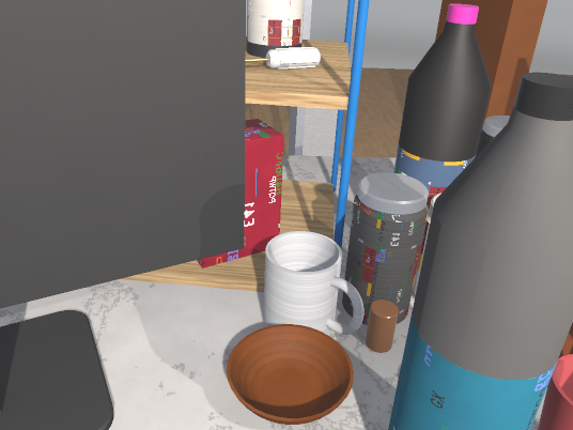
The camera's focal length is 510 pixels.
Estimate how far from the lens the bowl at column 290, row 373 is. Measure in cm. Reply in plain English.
It's 47.9 cm away.
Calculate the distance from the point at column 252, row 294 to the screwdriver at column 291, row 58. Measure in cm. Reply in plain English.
Looks like 26.8 cm.
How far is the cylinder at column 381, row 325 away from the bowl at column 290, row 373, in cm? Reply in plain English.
Approximately 9.9 cm.
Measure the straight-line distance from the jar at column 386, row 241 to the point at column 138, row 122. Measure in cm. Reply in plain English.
25.2 cm or so.
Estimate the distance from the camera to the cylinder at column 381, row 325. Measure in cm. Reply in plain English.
About 49.6 cm from the camera.
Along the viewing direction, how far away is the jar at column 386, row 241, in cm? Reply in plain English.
48.7 cm.
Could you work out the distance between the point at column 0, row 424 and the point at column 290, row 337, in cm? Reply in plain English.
About 25.3 cm.
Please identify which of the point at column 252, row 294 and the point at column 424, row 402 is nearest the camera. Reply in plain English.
the point at column 424, row 402
